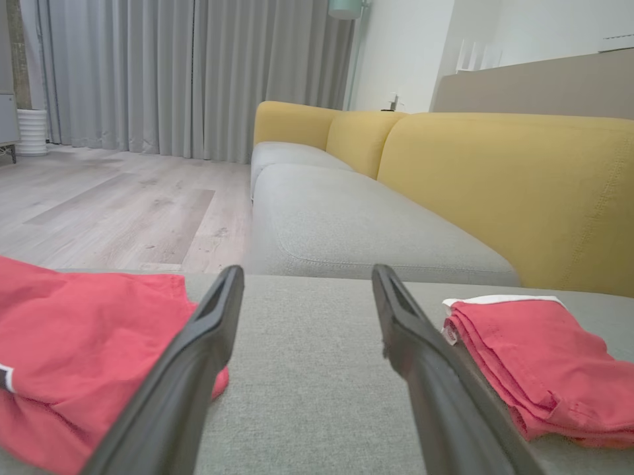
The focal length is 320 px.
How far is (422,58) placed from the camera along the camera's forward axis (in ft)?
6.41

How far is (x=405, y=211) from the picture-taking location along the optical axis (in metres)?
0.93

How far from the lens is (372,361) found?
0.28 meters

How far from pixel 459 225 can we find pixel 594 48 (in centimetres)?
93.0

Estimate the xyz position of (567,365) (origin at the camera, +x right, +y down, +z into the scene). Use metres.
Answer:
(0.197, 0.101, 0.248)

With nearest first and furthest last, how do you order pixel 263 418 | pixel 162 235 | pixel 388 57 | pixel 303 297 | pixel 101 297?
pixel 263 418
pixel 101 297
pixel 303 297
pixel 162 235
pixel 388 57

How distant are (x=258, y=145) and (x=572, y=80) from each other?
6.538 feet

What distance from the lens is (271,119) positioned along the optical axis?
271.7cm

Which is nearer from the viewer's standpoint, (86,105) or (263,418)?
(263,418)

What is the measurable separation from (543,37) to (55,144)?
13.160ft

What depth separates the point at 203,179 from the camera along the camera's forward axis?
8.395ft

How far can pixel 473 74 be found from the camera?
1.52 metres

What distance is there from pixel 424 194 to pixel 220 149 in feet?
9.22

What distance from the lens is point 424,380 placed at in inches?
2.72

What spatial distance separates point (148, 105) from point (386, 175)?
9.162 ft

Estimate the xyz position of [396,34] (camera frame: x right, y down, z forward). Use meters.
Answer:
(0.562, -1.439, 2.333)

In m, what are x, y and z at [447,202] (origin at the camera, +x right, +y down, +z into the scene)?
(0.430, -0.114, 1.083)

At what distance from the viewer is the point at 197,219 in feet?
5.50

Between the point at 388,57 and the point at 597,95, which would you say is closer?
the point at 597,95

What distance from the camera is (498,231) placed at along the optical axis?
2.793 ft

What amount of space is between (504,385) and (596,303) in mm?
379

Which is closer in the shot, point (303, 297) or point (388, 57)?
point (303, 297)

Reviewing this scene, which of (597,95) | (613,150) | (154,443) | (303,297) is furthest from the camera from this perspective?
(597,95)
